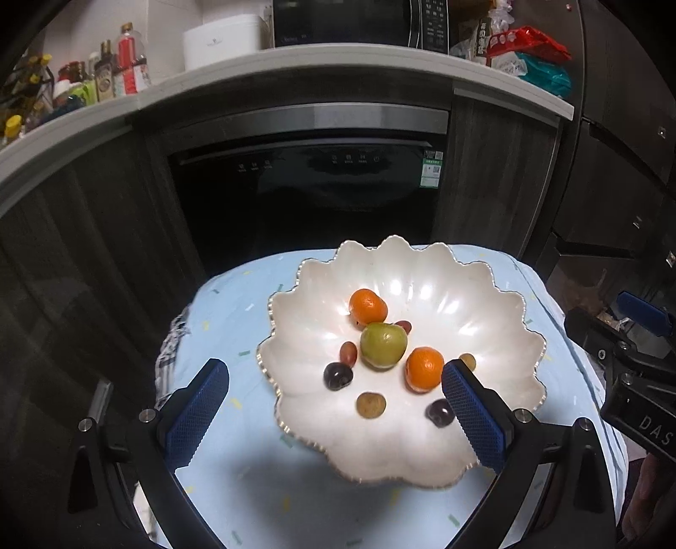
Which one's further back, the spot at <385, 376> or the spot at <378, 113>?
Options: the spot at <378, 113> | the spot at <385, 376>
the spot at <378, 113>
How far does the camera sit from the spot at <335, 399>?
Options: 5.0 inches | 2.7 inches | 9.1 inches
9.1 inches
Who's closer to the camera, the spot at <267, 475> or the spot at <485, 332>?
Options: the spot at <485, 332> | the spot at <267, 475>
the spot at <267, 475>
Tell me how far into the scene the spot at <417, 77> sits, measured from the camera.
Options: 44.7 inches | 13.1 inches | 24.2 inches | 82.5 inches
13.1 inches
What distance separates the spot at <303, 447> from the camera?
Options: 5.3 inches | 8.0 inches | 3.5 inches | 12.1 inches
8.0 inches
